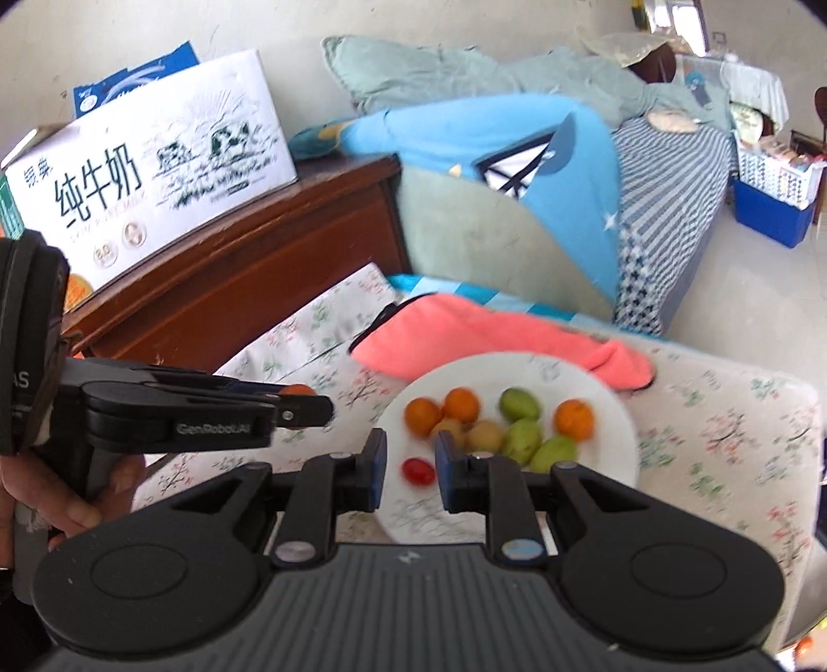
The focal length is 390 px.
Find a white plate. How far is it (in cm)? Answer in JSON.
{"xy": [412, 514], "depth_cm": 24.5}
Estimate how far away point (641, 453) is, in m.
0.246
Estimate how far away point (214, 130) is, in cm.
36.9
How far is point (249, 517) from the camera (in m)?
0.069
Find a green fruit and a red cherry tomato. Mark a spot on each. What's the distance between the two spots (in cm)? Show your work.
Green fruit: at (518, 405), depth ≈ 28.0 cm
Red cherry tomato: at (417, 470), depth ≈ 26.5 cm
Difference across the image ≈ 8.8 cm
Depth difference = 28.0 − 26.5 = 1.5 cm
Total distance = √(difference across the image² + depth difference²) = √(8.8² + 1.5²) = 8.9 cm
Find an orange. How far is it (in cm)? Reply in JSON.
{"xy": [572, 416], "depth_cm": 25.8}
